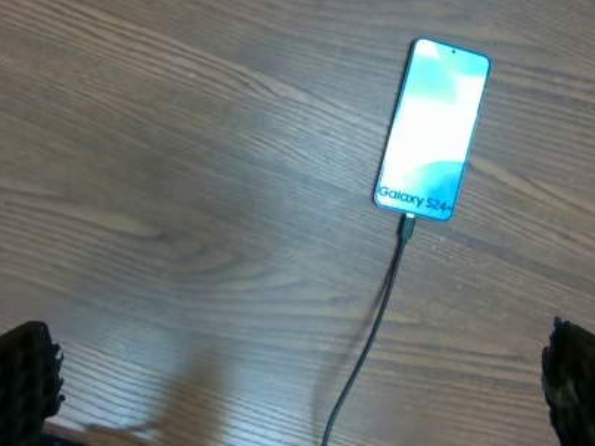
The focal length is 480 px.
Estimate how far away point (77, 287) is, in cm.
41.8
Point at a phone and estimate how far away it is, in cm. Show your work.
Pixel: (445, 71)
Opposite edges: (411, 213), (453, 47)
Apparent size = sqrt((453 - 411)^2 + (213 - 47)^2) = 171 px
True size: about 15.4 cm
Distance = focal length * true size / apparent size = 480 * 15.4 / 171 = 43.2 cm
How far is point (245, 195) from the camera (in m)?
0.428
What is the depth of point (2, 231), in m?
0.410
